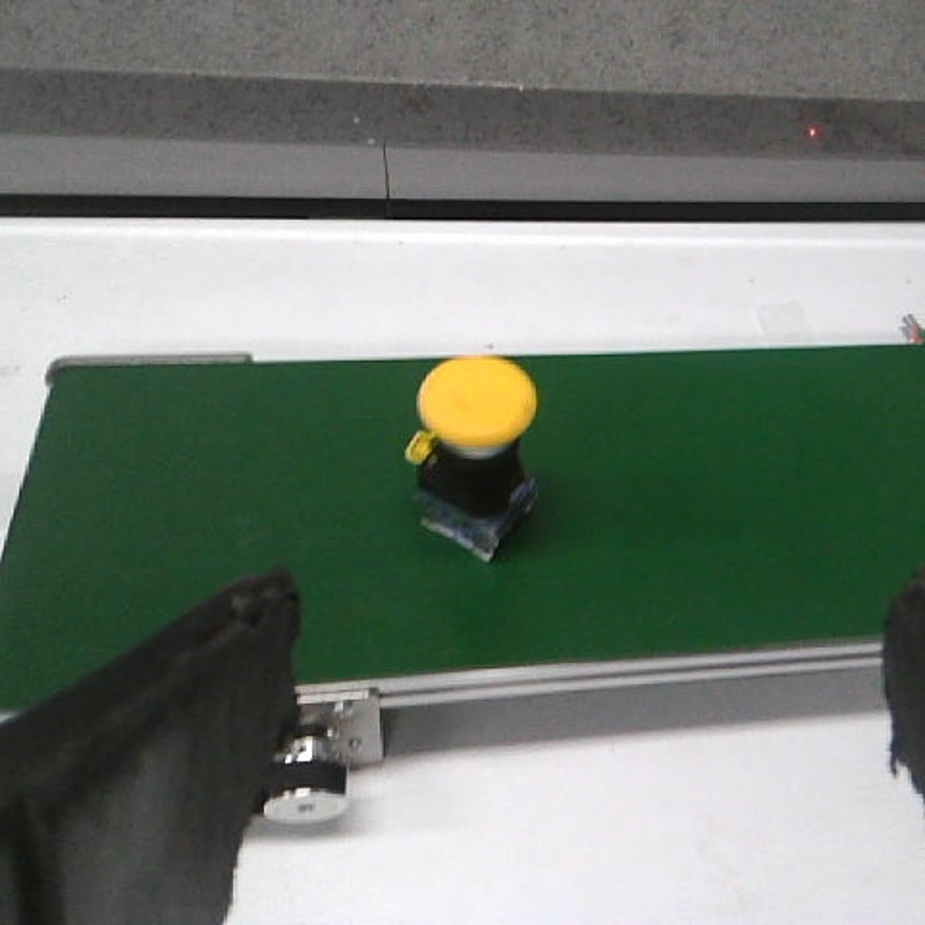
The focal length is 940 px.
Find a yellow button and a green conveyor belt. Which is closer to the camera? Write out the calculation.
Yellow button: at (476, 399), depth ≈ 29.8 cm
Green conveyor belt: at (746, 500), depth ≈ 38.1 cm
Compare the depths: 29.8 < 38.1
Closer to the camera: yellow button
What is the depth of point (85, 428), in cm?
36.8
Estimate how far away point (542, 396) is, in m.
0.403
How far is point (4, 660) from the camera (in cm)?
30.8
